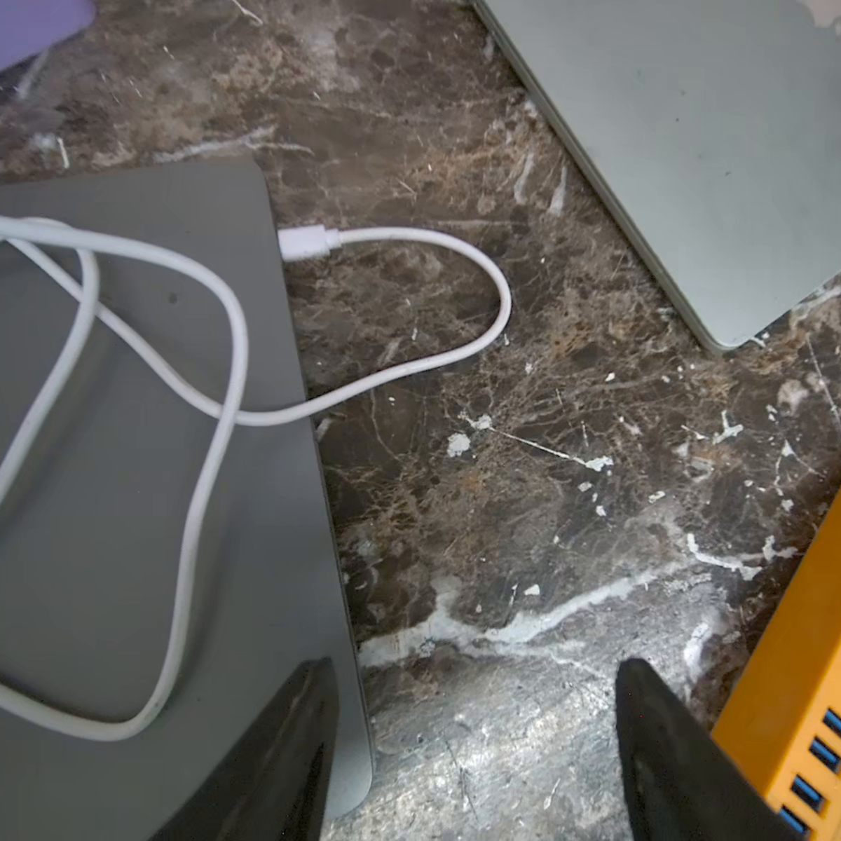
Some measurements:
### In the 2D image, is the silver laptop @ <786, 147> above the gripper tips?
yes

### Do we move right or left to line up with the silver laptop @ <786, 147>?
right

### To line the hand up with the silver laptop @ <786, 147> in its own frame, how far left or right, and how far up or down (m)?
0.140 m to the right, 0.095 m up

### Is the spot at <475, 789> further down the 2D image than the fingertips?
yes

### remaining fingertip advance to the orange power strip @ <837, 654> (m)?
around 0.041 m

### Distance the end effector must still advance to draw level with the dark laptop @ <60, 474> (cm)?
around 6.2 cm

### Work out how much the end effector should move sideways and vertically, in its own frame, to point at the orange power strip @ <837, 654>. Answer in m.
0.119 m to the right, 0.044 m down

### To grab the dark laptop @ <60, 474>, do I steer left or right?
left

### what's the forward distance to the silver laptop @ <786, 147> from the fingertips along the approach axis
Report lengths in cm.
around 17.4 cm

